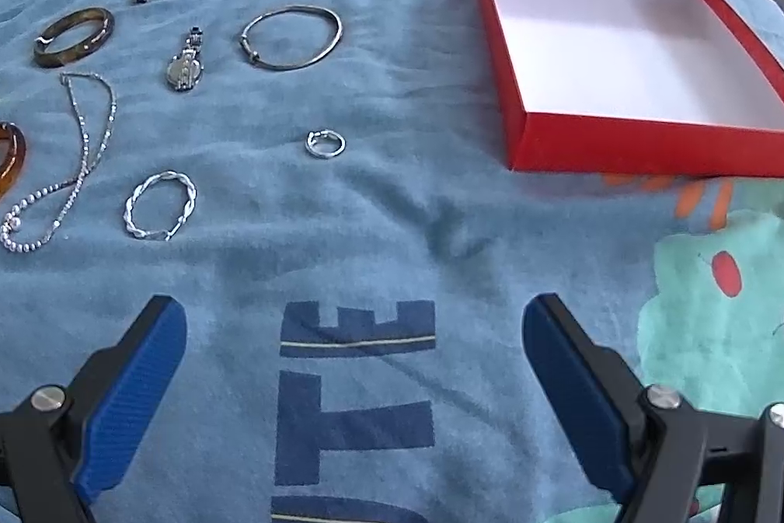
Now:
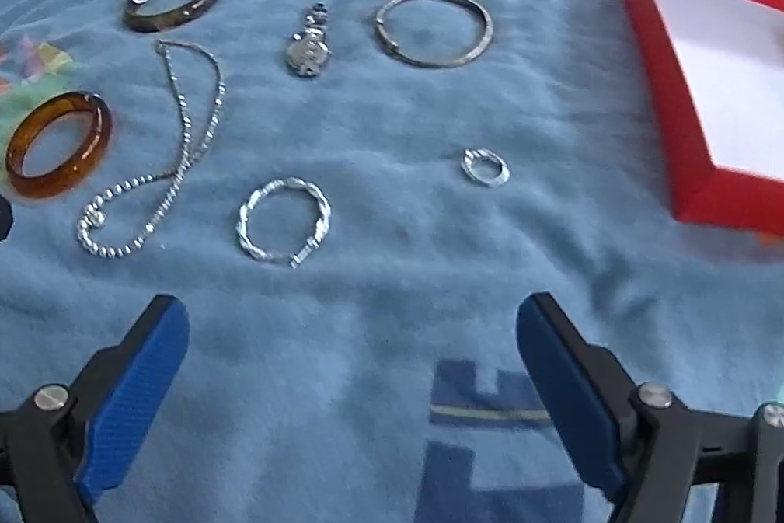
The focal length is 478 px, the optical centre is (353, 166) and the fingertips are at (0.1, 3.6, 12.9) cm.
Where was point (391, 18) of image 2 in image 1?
[254, 32]
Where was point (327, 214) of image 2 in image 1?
[194, 197]
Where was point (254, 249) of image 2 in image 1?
[137, 230]
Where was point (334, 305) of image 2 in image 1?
[199, 266]
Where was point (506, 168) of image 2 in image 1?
[344, 142]
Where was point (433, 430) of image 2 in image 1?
[284, 362]
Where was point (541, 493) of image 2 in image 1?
[387, 412]
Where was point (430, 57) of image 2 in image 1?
[285, 61]
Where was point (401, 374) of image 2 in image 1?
[255, 318]
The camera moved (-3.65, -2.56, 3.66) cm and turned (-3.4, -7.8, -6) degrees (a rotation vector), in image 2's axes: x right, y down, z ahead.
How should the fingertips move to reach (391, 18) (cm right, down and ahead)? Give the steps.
In image 1: (254, 32)
Lens distortion: too large to triangulate
Estimated depth ≈ 27.9 cm
Right of the camera ≈ 2.3 cm
Down from the camera ≈ -9.0 cm
From the fingertips = (right, down, depth) - fingertips = (2.3, -9.0, 27.9) - (0.1, 3.6, 12.9) = (2.2, -12.6, 15.0) cm
Would closing now pinch that exact spot? no
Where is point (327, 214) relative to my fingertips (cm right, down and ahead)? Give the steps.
In image 1: (194, 197)
Lens distortion: too large to triangulate
Estimated depth ≈ 19.7 cm
Right of the camera = (x - centre x) × depth / focal length = (327 - 353) × 19.7 / 478 = -1.1 cm
Down from the camera = (y - centre y) × depth / focal length = (214 - 166) × 19.7 / 478 = 2.0 cm
From the fingertips = (right, down, depth) - fingertips = (-1.1, 2.0, 19.7) - (0.1, 3.6, 12.9) = (-1.2, -1.6, 6.8) cm
Would closing now pinch that exact spot? no
